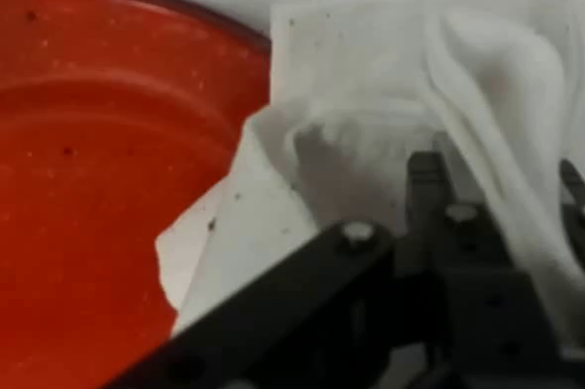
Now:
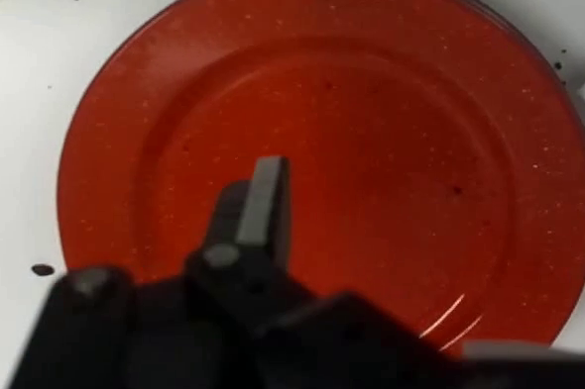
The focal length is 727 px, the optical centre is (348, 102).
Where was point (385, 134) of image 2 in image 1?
[151, 206]
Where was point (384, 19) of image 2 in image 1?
[117, 54]
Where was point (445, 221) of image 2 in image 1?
hidden
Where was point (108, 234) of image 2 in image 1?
out of view
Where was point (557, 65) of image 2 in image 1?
hidden
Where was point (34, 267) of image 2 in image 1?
out of view
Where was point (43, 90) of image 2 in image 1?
out of view
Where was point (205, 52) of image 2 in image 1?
out of view
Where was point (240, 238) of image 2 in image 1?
on the gripper
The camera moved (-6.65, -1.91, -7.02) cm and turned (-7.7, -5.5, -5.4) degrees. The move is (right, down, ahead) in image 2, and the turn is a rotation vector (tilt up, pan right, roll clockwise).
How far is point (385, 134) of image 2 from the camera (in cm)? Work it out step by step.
In image 1: (151, 206)
Lens distortion: small
Without the rotation = (151, 206) rotated by (7.7, 5.5, 5.4) degrees = (221, 91)
Disparity in x = 221 − 385 = -164 px
Pixels from centre = 221 − 348 = -127 px
Depth = (focal length × move right − pixels from centre × move ahead) / disparity = (727 × (-6.65) − (-127) × (-7.02)) / (-164) = (-4834.55 − 891.54) / (-164) = -5726.09 / (-164) = 34.9 cm
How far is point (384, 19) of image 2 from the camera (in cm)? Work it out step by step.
In image 1: (117, 54)
Lens distortion: small
Without the rotation = (117, 54) rotated by (7.7, 5.5, 5.4) degrees = (198, -61)
Disparity in x = 198 − 384 = -186 px
Pixels from centre = 198 − 348 = -150 px
Depth = (focal length × move right − pixels from centre × move ahead) / disparity = (727 × (-6.65) − (-150) × (-7.02)) / (-186) = (-4834.55 − 1053) / (-186) = -5887.55 / (-186) = 31.7 cm
